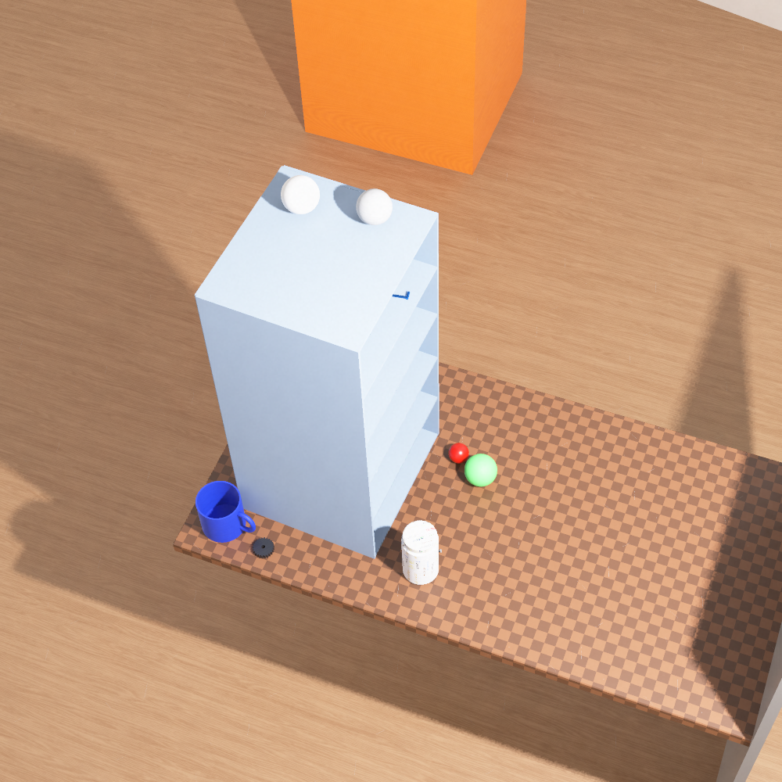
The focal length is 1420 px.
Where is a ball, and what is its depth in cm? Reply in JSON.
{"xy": [374, 206], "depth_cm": 239.0}
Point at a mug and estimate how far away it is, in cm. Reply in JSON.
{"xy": [222, 512], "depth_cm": 290.2}
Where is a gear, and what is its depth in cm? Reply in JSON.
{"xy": [262, 550], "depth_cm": 284.0}
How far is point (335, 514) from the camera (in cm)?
275.6
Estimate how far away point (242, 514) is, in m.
2.81
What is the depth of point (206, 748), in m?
3.37
